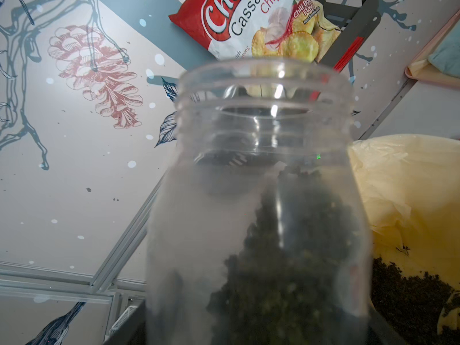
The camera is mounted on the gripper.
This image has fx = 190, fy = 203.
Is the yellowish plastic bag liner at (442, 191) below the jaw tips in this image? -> No
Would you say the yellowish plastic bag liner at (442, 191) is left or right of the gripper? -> Right
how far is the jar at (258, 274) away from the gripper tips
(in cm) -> 2.2 centimeters
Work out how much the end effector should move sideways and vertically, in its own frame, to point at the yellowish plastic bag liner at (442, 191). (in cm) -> 25.7 centimeters to the right, 5.1 centimeters down
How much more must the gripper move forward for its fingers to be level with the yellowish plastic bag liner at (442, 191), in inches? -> 6.0 inches
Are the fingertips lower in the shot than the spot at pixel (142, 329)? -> No
